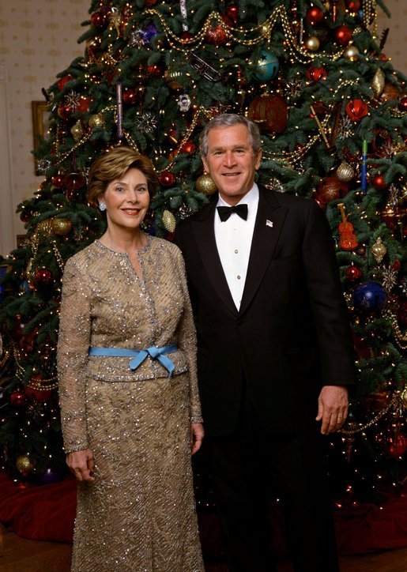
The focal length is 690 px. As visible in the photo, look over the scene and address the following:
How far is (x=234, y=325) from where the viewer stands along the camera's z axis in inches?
98.1

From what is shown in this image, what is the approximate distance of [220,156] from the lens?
2539mm

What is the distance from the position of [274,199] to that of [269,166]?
3.46 feet

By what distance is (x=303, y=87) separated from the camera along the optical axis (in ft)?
12.4

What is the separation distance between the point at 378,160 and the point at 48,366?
7.10 feet

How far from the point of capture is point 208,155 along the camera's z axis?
2.59 m

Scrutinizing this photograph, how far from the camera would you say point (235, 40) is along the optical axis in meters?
3.66

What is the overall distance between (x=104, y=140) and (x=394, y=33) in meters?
3.34

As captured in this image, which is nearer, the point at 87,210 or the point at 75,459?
the point at 75,459

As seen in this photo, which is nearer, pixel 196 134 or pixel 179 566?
pixel 179 566

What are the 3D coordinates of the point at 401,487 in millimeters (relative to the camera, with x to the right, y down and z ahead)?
(1129, 1145, 3932)

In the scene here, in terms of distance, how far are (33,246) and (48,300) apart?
32 cm

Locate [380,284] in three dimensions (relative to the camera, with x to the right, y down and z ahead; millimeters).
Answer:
(869, -6, 3391)

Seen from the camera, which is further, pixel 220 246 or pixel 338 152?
pixel 338 152

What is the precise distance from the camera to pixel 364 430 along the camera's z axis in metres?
3.75

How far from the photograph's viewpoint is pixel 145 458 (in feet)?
7.95

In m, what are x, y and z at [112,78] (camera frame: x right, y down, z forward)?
(-0.50, -1.14, 3.78)

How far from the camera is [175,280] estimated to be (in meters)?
2.53

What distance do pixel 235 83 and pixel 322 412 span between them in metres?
2.07

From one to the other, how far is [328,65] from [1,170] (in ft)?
12.0

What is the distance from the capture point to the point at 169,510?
247 centimetres
